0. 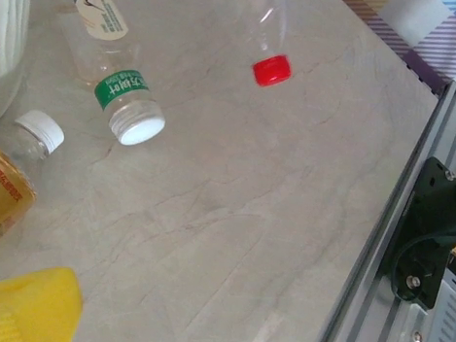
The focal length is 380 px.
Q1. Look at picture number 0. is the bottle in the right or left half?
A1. Left

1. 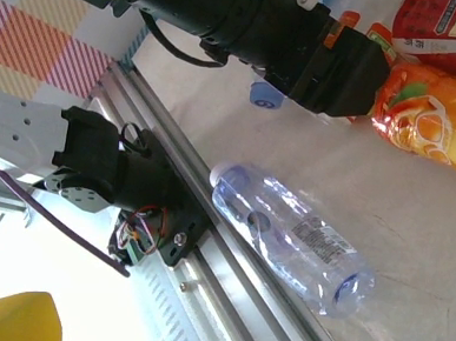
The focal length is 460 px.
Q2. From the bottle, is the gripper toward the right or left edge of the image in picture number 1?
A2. Left

